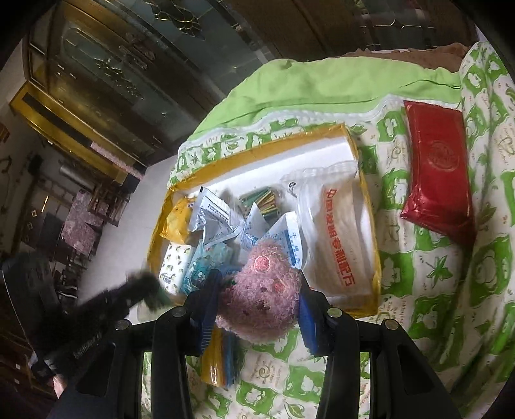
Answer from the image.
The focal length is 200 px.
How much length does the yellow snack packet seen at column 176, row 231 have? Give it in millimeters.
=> It's 68 mm long.
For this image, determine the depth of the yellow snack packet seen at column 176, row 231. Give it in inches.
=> 10.3 in, roughly.
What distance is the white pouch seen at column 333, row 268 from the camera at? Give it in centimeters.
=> Estimated at 14.4 cm.
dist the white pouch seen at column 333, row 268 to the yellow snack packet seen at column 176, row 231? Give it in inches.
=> The distance is about 8.3 in.
